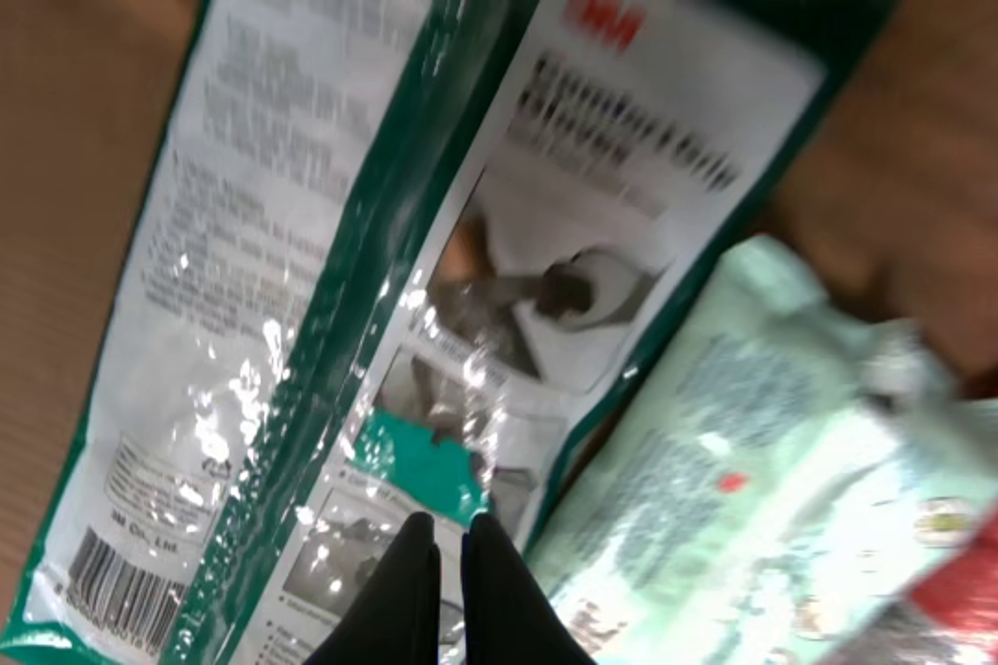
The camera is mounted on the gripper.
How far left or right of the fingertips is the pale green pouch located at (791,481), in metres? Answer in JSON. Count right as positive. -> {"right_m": 0.080}
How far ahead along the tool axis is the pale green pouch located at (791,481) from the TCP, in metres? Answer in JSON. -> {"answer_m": 0.037}
